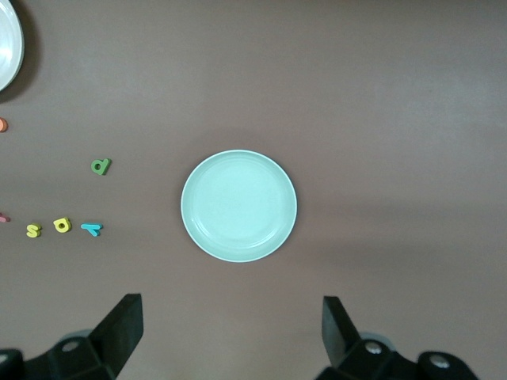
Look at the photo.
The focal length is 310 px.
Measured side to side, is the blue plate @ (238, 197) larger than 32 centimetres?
no
